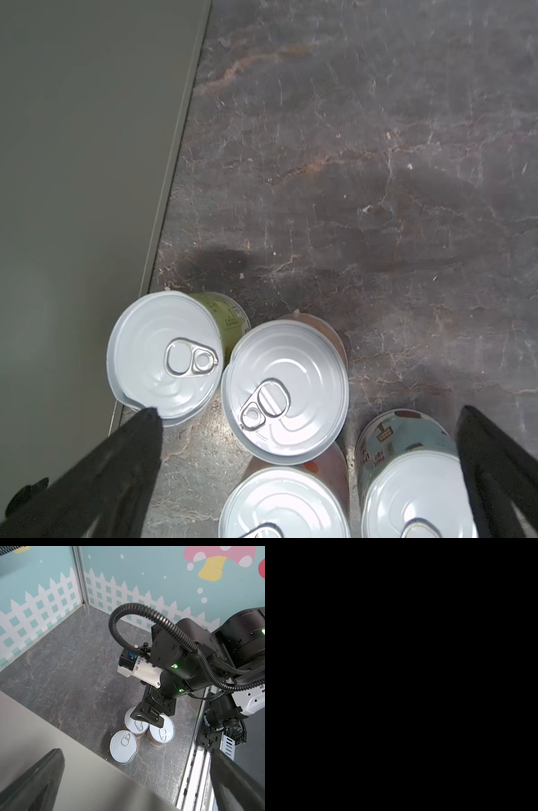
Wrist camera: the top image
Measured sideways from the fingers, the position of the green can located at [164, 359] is 86 millimetres left.
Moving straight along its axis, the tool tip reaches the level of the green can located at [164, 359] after 77 millimetres.
